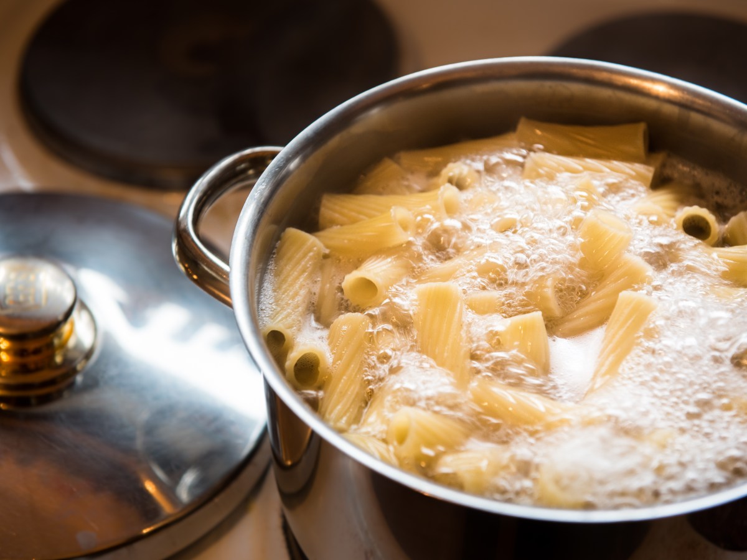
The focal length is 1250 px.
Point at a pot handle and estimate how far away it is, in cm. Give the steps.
Position in the image: (197, 208)
Opposite edges: (190, 279), (239, 152)
Size in pixels = √((239 - 190)² + (279 - 152)²) = 136 px
Actual size ≈ 4.5 cm
Distance = focal length × actual size / size in pixels = 1250 × 4.5 / 136 = 41.4 cm
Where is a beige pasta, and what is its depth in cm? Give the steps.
Position in the image: (383, 205)
Opposite edges: (319, 211), (458, 198)
Size in pixels = √((458 - 319)² + (211 - 198)²) = 140 px
Actual size ≈ 5.1 cm
Distance = focal length × actual size / size in pixels = 1250 × 5.1 / 140 = 45.5 cm
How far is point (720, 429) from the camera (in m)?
0.380
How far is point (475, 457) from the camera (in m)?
0.372
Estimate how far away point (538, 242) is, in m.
0.437
